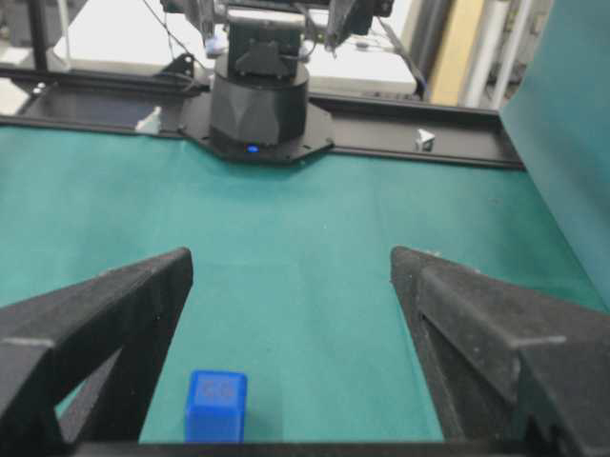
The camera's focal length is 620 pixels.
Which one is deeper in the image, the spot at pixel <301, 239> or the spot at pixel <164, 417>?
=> Seen from the camera, of the spot at pixel <164, 417> and the spot at pixel <301, 239> the further one is the spot at pixel <301, 239>.
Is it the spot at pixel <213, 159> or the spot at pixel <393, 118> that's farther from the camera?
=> In terms of distance to the camera, between the spot at pixel <213, 159> and the spot at pixel <393, 118> the larger belongs to the spot at pixel <393, 118>.
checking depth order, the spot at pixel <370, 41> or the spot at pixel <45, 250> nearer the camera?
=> Between the spot at pixel <370, 41> and the spot at pixel <45, 250>, the one closer to the camera is the spot at pixel <45, 250>.
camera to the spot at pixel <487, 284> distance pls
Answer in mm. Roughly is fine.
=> Seen from the camera, the spot at pixel <487, 284> lies at a depth of 117 mm.
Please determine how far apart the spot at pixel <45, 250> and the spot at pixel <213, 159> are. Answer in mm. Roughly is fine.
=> In the real scene, the spot at pixel <45, 250> and the spot at pixel <213, 159> are separated by 235 mm, point to point.
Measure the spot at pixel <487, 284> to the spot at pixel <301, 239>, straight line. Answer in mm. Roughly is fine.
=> The 3D distance between the spot at pixel <487, 284> and the spot at pixel <301, 239> comes to 512 mm.
